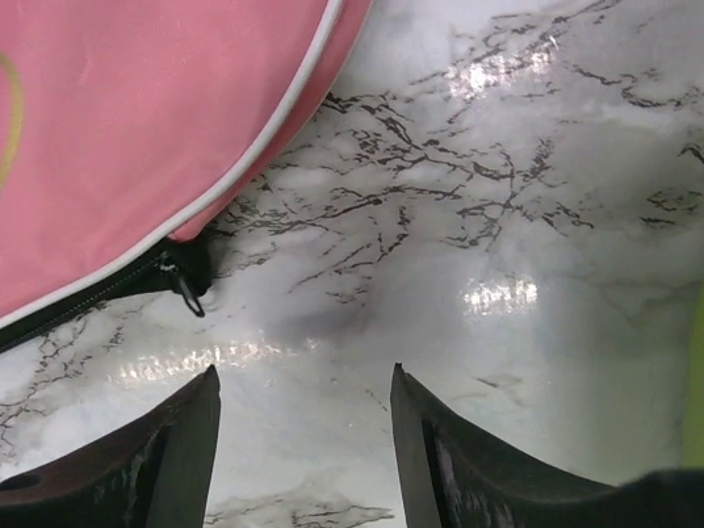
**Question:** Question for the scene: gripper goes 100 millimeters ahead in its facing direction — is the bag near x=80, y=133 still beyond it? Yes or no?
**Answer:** no

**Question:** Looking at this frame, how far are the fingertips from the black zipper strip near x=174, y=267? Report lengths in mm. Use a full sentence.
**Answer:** The black zipper strip near x=174, y=267 is located 59 millimeters from the end effector's fingertips.

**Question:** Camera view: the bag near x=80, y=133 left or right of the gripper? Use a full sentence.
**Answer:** Relative to the gripper, the bag near x=80, y=133 is on the left.

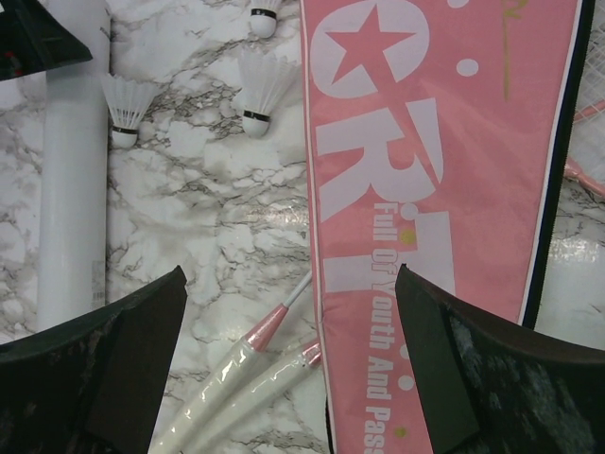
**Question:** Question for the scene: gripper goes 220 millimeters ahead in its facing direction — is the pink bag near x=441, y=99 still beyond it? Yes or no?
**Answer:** no

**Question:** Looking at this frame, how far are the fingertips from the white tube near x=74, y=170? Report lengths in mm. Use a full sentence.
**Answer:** The white tube near x=74, y=170 is located 363 millimeters from the end effector's fingertips.

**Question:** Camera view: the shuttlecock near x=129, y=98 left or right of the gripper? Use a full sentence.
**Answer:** Relative to the gripper, the shuttlecock near x=129, y=98 is on the left.

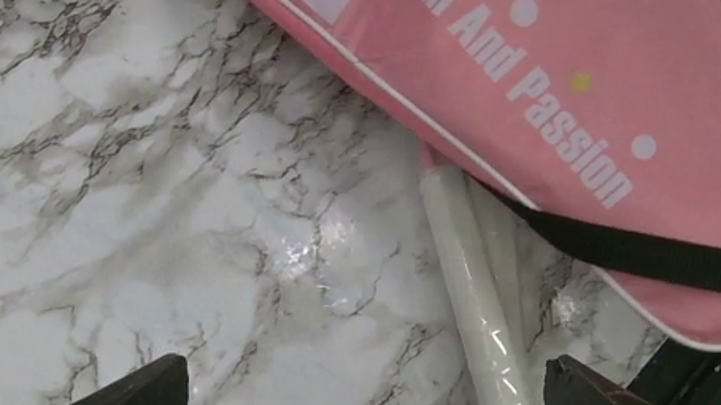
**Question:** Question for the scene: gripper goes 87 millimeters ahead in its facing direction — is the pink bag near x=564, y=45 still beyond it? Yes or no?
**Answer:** yes

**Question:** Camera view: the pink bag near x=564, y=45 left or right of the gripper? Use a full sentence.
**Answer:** Relative to the gripper, the pink bag near x=564, y=45 is on the right.

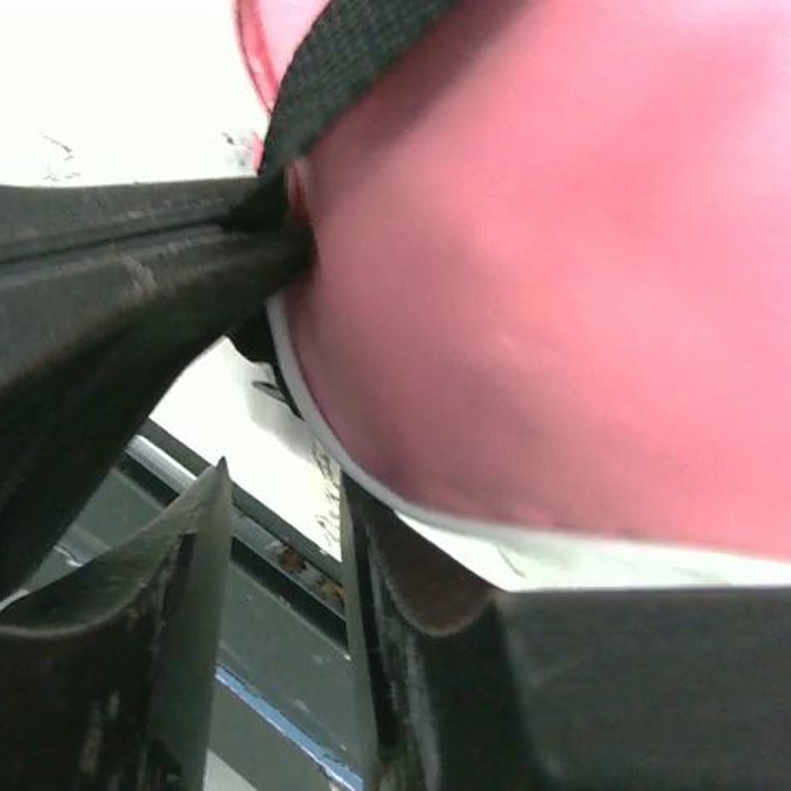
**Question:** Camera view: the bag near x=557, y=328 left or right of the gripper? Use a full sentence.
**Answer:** Relative to the gripper, the bag near x=557, y=328 is on the right.

